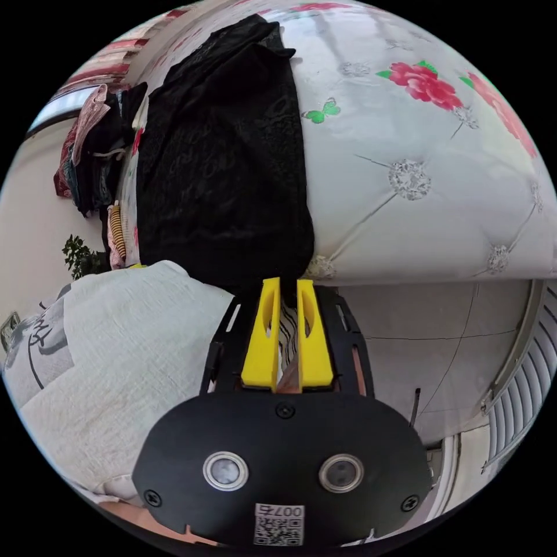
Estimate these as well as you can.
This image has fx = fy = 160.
- Where along the depth axis is pixel (368,194), counting from the camera?
- 15.3 cm.
- From the camera, how far is pixel (325,164)?
- 16.6 cm.
- i need the depth for pixel (161,177)
- 34.6 cm.
- depth from camera for pixel (357,203)
- 16.3 cm.
- Tell me by how much pixel (217,154) is farther from the camera than pixel (386,232).
- 7.7 cm.
